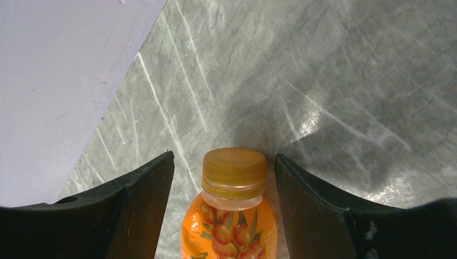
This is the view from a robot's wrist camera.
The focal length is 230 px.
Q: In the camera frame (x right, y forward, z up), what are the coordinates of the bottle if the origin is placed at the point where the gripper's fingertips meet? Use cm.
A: (0.4, -1.8, -3.8)
